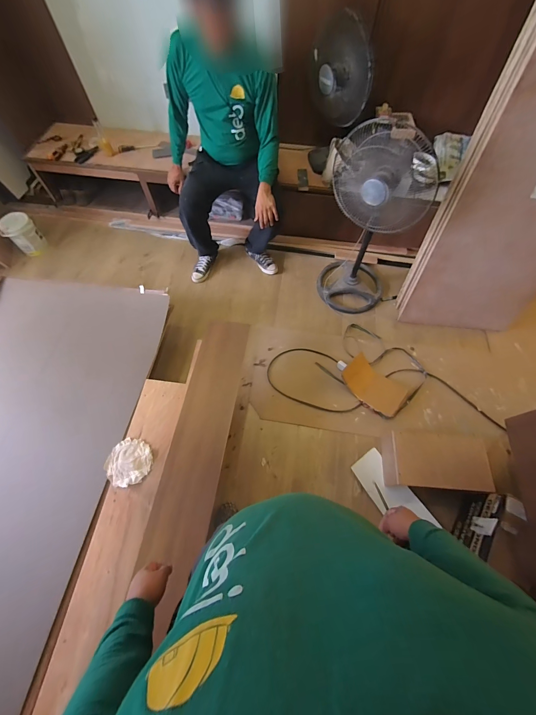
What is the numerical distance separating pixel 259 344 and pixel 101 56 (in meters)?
1.99

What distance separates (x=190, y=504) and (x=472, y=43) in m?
2.27

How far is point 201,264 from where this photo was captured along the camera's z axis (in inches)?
69.34

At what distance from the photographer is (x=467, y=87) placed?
1.38 metres

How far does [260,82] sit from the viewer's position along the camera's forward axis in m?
1.22

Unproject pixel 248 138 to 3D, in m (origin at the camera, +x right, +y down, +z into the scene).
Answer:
(-0.097, -1.070, 1.405)

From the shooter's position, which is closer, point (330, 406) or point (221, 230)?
point (330, 406)

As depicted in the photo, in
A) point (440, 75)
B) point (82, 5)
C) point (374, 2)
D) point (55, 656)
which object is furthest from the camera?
point (82, 5)

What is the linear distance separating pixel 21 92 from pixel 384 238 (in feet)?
7.15

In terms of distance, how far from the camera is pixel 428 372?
1516mm

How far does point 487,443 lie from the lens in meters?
1.31

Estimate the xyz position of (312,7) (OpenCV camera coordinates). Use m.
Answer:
(0.195, -1.530, 1.254)

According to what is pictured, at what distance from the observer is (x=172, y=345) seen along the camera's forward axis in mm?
1569

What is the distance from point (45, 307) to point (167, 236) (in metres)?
0.82

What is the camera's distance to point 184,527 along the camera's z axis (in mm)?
1003

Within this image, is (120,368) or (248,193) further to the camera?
(120,368)

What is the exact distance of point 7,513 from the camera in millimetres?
1471

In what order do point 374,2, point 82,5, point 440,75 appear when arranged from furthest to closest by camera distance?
point 82,5 > point 440,75 > point 374,2

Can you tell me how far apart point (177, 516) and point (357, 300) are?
4.632 ft

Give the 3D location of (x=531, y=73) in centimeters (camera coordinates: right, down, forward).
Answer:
(81.2, -87.2, 88.3)

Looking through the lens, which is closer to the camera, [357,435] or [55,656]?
[55,656]

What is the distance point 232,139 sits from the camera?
139.8 cm

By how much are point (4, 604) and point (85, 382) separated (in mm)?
1097
